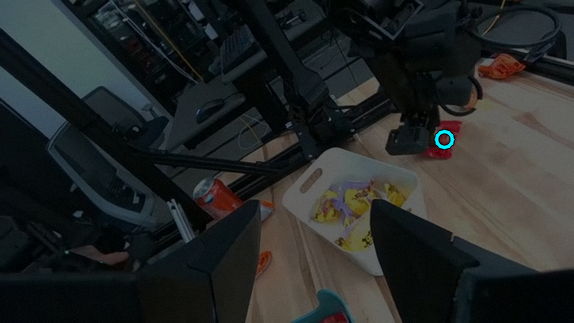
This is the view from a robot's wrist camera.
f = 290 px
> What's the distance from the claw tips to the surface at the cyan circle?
449 mm
